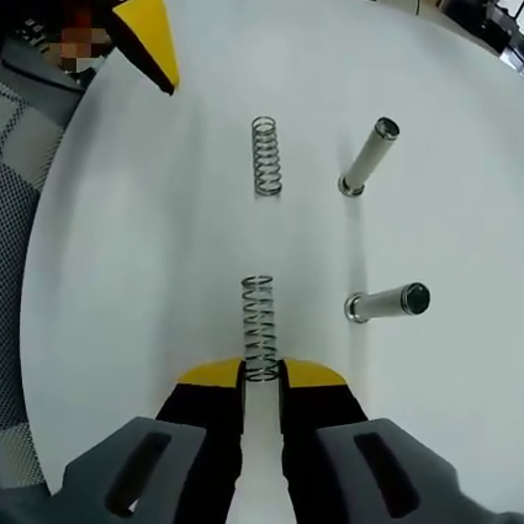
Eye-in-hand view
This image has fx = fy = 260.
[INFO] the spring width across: 1.6 cm
